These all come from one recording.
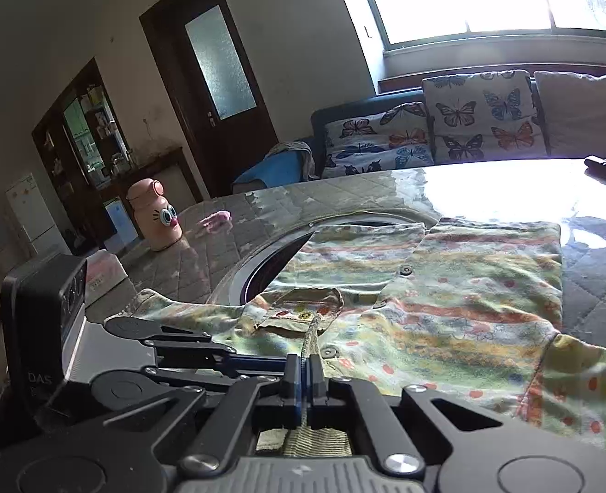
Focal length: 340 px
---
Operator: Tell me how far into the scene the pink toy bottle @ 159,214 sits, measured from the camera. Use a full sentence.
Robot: The range from the camera to the pink toy bottle @ 159,214 is 0.68 meters.
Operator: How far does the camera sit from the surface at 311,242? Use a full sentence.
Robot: Along the camera's viewing axis, the surface at 311,242 is 0.50 meters out.
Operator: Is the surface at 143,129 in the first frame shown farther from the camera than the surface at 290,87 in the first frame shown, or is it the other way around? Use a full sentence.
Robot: For the surface at 143,129 in the first frame shown versus the surface at 290,87 in the first frame shown, the deeper object is the surface at 143,129 in the first frame shown.
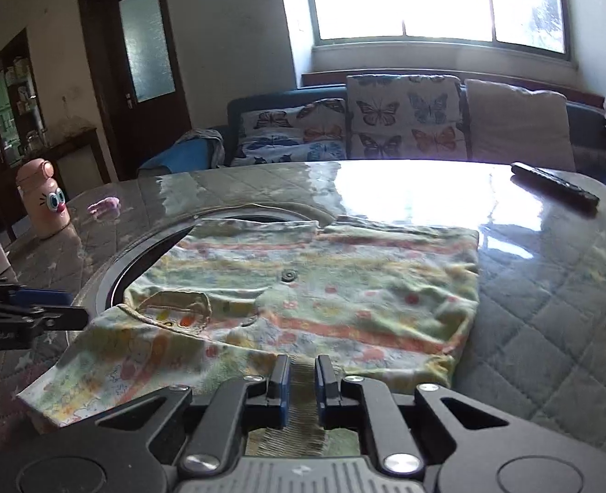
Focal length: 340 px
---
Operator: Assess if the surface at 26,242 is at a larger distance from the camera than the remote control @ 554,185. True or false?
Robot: True.
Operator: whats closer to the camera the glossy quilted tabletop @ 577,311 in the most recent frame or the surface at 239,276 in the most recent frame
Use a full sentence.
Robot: Between the surface at 239,276 in the most recent frame and the glossy quilted tabletop @ 577,311 in the most recent frame, the nearer to the camera turns out to be the glossy quilted tabletop @ 577,311 in the most recent frame.
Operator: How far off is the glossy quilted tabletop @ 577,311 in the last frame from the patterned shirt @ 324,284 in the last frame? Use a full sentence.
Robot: Measured point to point, the patterned shirt @ 324,284 in the last frame and the glossy quilted tabletop @ 577,311 in the last frame are 0.23 meters apart.
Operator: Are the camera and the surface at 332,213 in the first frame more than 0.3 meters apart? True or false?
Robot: True.
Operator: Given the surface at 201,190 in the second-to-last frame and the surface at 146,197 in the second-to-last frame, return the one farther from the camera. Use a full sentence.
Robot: Between the surface at 146,197 in the second-to-last frame and the surface at 201,190 in the second-to-last frame, the one that lies farther from the camera is the surface at 201,190 in the second-to-last frame.
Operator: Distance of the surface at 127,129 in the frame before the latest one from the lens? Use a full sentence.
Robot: From the look of it, the surface at 127,129 in the frame before the latest one is 2.97 meters from the camera.
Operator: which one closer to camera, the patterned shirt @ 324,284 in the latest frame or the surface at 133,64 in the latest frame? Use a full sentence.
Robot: For the patterned shirt @ 324,284 in the latest frame versus the surface at 133,64 in the latest frame, closer to the camera is the patterned shirt @ 324,284 in the latest frame.
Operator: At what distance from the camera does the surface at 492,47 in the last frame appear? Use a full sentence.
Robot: The distance from the camera to the surface at 492,47 in the last frame is 1.94 meters.
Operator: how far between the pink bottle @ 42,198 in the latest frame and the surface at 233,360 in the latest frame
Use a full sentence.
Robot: The distance of the pink bottle @ 42,198 in the latest frame from the surface at 233,360 in the latest frame is about 0.58 meters.
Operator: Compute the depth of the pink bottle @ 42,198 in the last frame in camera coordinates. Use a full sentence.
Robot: The camera is separated from the pink bottle @ 42,198 in the last frame by 0.52 meters.
